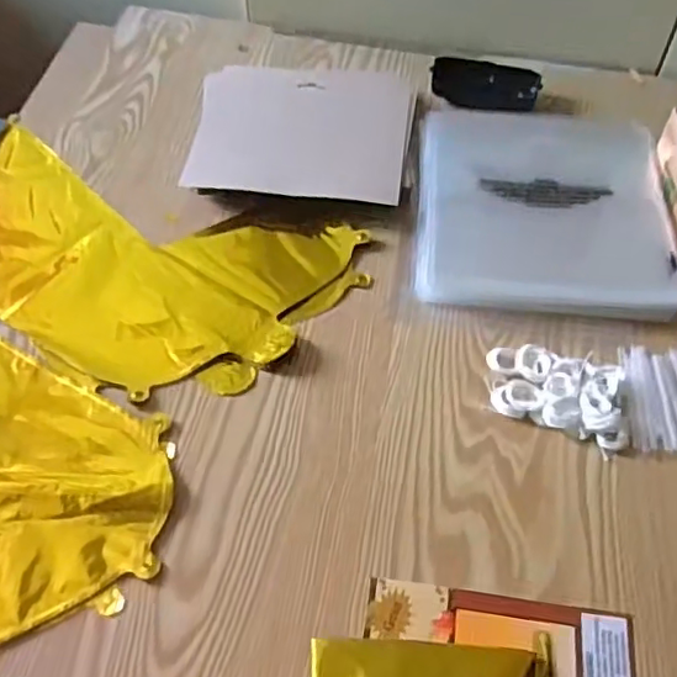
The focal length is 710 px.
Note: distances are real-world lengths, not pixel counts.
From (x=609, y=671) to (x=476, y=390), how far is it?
0.213 m

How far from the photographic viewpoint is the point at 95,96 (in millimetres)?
768

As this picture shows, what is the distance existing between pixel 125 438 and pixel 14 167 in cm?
35.0

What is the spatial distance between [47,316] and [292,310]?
200mm

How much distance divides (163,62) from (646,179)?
0.518 metres

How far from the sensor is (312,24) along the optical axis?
825 millimetres

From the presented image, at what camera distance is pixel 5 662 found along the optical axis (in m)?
0.419

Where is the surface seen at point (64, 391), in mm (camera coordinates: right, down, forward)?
(-201, 41, 528)

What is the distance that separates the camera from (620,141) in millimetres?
681

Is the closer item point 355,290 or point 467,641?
point 467,641

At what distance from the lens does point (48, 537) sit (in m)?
0.461

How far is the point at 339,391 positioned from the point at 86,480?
0.620 ft

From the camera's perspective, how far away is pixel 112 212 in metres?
0.658

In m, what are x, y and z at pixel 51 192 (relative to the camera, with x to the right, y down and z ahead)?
(-0.268, -0.133, 0.685)

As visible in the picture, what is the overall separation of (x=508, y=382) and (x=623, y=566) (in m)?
0.150

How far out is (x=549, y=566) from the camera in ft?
1.465

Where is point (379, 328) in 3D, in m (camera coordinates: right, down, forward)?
(0.034, -0.006, 0.571)

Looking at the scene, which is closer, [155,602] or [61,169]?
[155,602]

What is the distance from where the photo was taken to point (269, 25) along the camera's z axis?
83.8cm

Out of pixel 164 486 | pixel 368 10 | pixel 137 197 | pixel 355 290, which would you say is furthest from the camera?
pixel 368 10

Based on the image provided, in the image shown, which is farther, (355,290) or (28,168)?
(28,168)

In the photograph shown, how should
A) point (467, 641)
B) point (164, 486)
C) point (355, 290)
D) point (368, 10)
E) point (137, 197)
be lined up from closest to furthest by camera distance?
1. point (467, 641)
2. point (164, 486)
3. point (355, 290)
4. point (137, 197)
5. point (368, 10)

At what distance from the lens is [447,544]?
0.455m
